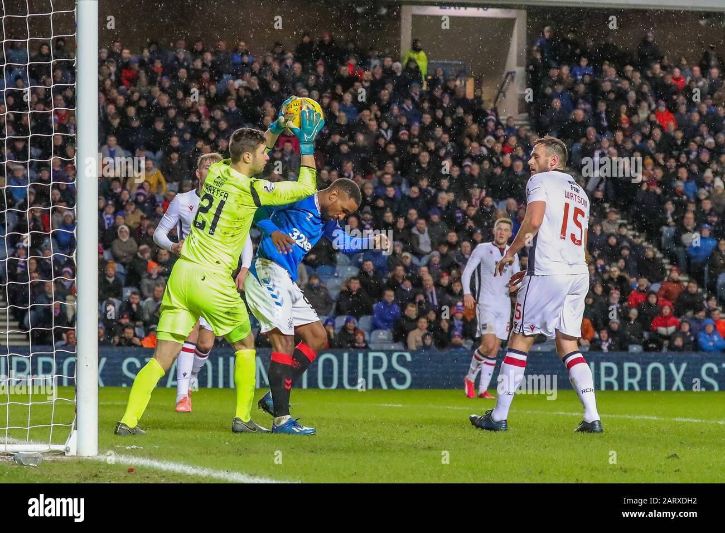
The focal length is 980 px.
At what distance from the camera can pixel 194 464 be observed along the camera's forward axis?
524 cm

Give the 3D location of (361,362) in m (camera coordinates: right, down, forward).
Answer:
(-0.01, 1.26, 12.83)

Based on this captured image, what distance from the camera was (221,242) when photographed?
6.55 m

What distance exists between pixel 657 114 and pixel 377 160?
5.72 metres

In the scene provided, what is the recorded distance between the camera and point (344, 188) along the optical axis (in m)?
7.25

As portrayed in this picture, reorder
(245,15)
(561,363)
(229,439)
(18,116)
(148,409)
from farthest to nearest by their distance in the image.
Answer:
1. (245,15)
2. (18,116)
3. (561,363)
4. (148,409)
5. (229,439)

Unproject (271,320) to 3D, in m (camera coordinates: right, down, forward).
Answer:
(-0.64, 0.38, 6.91)

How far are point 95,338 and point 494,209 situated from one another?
11.1m

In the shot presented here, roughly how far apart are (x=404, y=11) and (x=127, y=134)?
23.5ft

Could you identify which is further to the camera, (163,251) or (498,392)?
(163,251)

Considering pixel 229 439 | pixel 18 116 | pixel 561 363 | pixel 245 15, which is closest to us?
pixel 229 439

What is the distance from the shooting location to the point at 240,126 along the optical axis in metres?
16.4

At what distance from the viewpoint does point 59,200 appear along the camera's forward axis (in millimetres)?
14414

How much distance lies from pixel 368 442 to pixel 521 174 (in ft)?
34.8

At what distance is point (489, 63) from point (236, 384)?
15530 millimetres

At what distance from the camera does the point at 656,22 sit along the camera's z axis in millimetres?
21250

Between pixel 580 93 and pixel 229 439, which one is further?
pixel 580 93

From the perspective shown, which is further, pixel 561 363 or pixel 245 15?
pixel 245 15

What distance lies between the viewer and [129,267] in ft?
45.4

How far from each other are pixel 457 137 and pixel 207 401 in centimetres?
842

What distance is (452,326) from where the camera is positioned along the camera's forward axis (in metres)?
14.2

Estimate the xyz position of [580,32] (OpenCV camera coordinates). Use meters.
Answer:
(4.70, -5.05, 21.02)

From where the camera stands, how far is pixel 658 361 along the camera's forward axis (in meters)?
13.3
